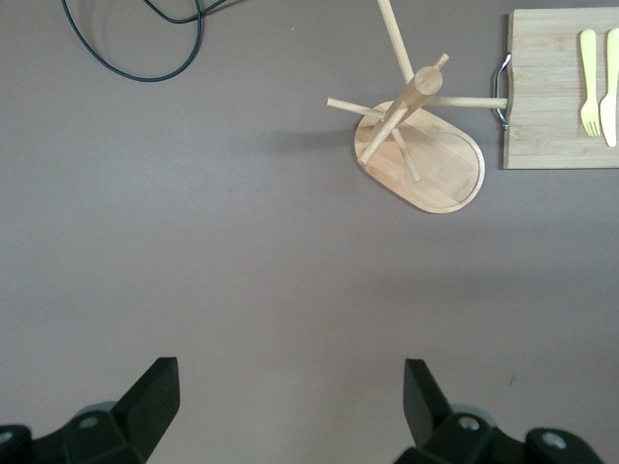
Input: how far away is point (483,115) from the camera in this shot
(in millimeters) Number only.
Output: 608
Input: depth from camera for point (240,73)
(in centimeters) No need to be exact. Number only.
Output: 61
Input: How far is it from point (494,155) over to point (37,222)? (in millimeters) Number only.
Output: 766
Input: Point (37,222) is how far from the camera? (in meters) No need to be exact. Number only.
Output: 0.65
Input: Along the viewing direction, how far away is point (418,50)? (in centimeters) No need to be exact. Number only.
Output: 60
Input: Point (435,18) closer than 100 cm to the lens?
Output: Yes.
